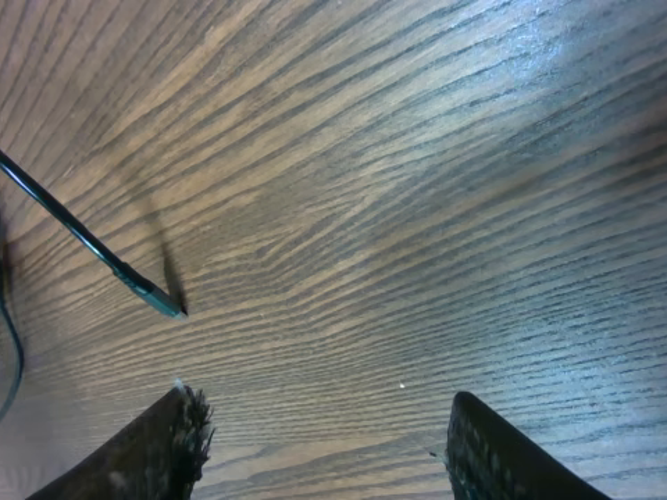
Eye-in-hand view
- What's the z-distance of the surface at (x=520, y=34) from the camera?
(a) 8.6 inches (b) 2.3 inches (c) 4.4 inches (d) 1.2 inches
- c
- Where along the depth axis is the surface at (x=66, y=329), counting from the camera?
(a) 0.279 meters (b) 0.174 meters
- a
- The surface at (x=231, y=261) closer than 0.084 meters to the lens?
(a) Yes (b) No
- b
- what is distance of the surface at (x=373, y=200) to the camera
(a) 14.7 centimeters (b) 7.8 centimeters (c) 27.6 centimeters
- a
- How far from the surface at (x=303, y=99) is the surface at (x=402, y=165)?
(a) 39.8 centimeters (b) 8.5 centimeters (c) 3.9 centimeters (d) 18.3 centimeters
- c
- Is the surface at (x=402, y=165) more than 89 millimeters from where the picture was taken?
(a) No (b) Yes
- b
